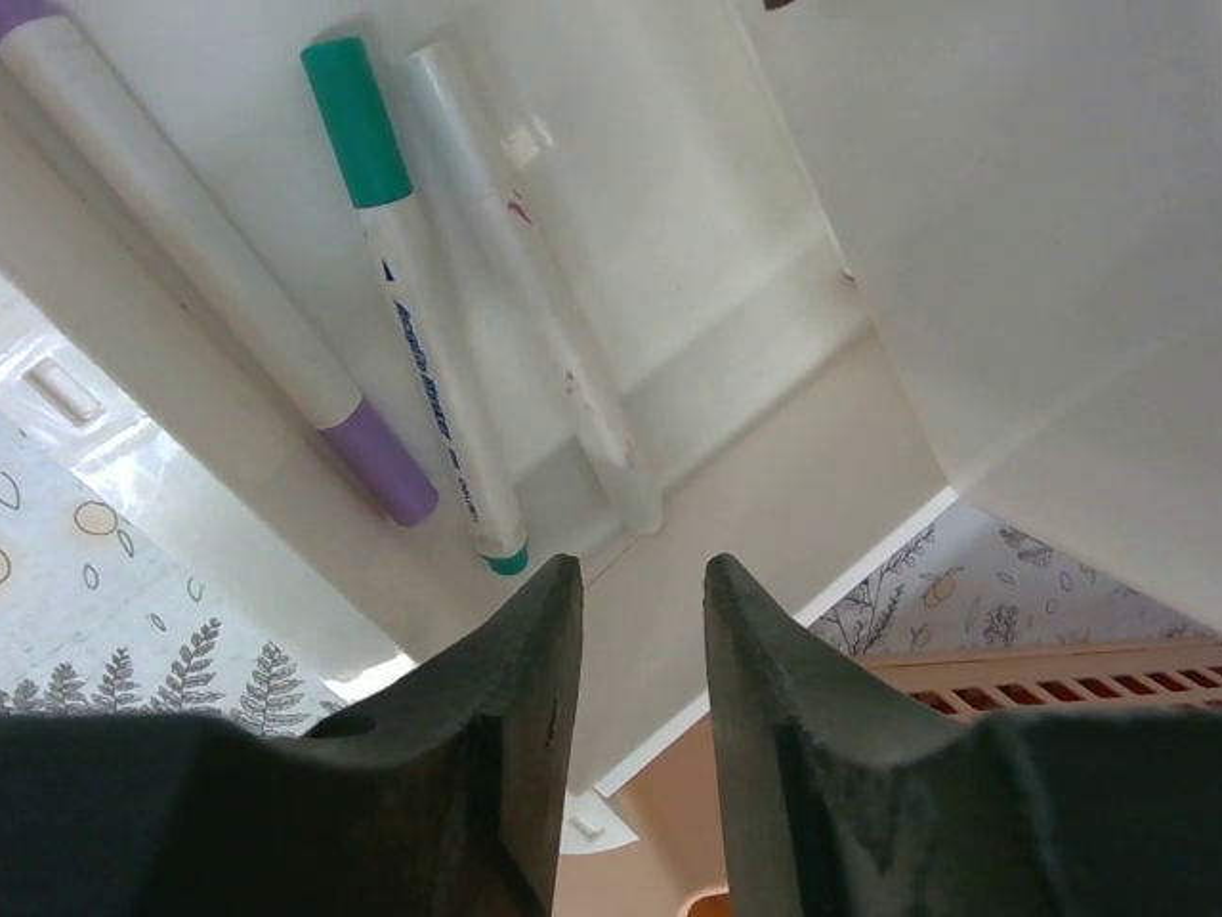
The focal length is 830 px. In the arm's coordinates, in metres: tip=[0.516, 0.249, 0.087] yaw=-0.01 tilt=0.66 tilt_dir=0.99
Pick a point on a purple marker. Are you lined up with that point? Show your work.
Purple marker: pixel (189, 251)
Spot straight below the gripper: (538, 456)
Offset right in the image: about -0.071 m
Offset up in the image: about 0.054 m
Image right, in the arm's axes = (cos(yaw), sin(yaw)) = (cos(-0.01), sin(-0.01)) = (1.000, -0.010)
Image up, in the arm's axes = (-sin(yaw), cos(yaw)) = (0.010, 1.000)
Move = offset right * image right + offset up * image up = -0.071 * (1.000, -0.010) + 0.054 * (0.010, 1.000) = (-0.070, 0.055) m
New position = tip + move = (0.516, 0.249) + (-0.070, 0.055) = (0.446, 0.304) m
Length of the move = sqrt((-0.070)^2 + 0.055^2) = 0.089 m
Lined up (within 0.02 m)? 0.089 >= 0.02, so no
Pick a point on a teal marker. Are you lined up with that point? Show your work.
Teal marker: pixel (411, 306)
Spot straight below the gripper: (538, 456)
Offset right in the image: about -0.029 m
Offset up in the image: about 0.041 m
Image right, in the arm's axes = (cos(yaw), sin(yaw)) = (cos(-0.01), sin(-0.01)) = (1.000, -0.010)
Image up, in the arm's axes = (-sin(yaw), cos(yaw)) = (0.010, 1.000)
Move = offset right * image right + offset up * image up = -0.029 * (1.000, -0.010) + 0.041 * (0.010, 1.000) = (-0.029, 0.041) m
New position = tip + move = (0.516, 0.249) + (-0.029, 0.041) = (0.487, 0.290) m
Length of the move = sqrt((-0.029)^2 + 0.041^2) = 0.050 m
Lined up (within 0.02 m)? 0.050 >= 0.02, so no
